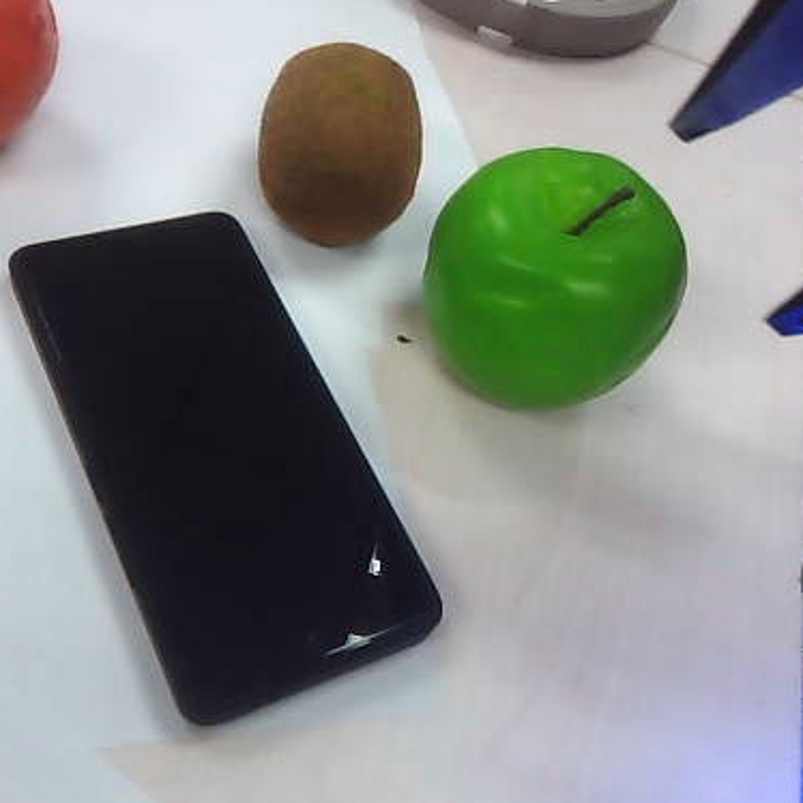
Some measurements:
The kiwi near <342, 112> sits 0.322m from the camera.
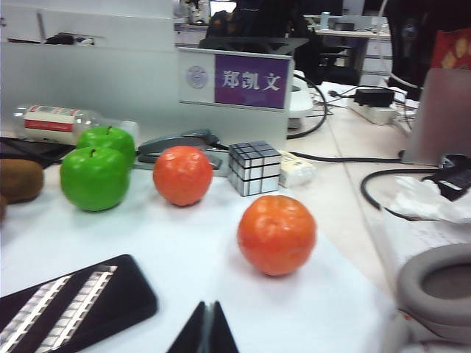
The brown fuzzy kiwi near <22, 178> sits 0.415m from the camera.
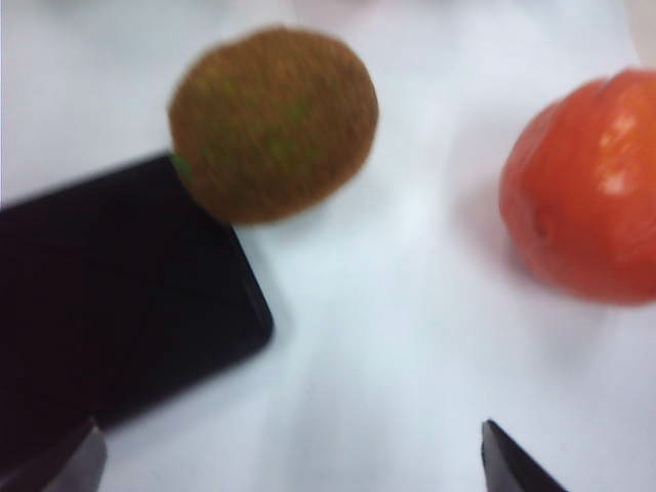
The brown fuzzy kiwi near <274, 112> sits 0.129m from the camera.
